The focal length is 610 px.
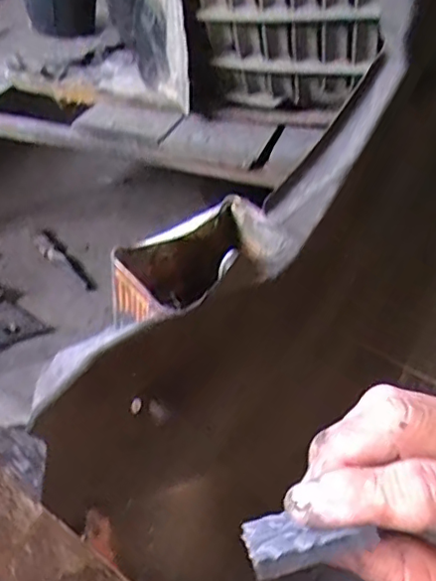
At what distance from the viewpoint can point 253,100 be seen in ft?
2.21

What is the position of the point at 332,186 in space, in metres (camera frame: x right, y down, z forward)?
(0.102, -0.092, 0.542)

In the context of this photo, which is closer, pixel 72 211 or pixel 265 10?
pixel 265 10

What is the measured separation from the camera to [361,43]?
585 mm

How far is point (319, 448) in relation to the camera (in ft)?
0.70

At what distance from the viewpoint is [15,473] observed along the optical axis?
0.698 feet

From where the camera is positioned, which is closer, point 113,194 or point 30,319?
point 30,319

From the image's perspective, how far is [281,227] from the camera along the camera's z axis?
0.55 m

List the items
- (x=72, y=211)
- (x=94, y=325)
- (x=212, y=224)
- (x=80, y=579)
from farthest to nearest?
(x=72, y=211), (x=94, y=325), (x=212, y=224), (x=80, y=579)

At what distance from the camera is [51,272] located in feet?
2.88

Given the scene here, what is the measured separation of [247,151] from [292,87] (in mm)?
87

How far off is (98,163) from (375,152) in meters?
0.47

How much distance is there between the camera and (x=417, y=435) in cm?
20.3

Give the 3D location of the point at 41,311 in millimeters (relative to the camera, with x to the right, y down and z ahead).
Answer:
(-236, 29, 820)

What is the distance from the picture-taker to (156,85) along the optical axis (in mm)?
727

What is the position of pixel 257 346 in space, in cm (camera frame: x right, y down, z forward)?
(3.7, 5.2, 56.1)

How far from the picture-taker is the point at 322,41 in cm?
60.4

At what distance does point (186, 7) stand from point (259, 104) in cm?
12.8

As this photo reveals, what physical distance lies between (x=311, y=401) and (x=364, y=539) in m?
0.38

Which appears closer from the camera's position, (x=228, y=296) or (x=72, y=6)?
(x=228, y=296)

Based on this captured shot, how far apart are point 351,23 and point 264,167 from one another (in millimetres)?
156

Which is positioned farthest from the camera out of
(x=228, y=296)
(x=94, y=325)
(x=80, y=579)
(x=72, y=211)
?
(x=72, y=211)

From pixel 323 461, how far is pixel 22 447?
4.31 inches
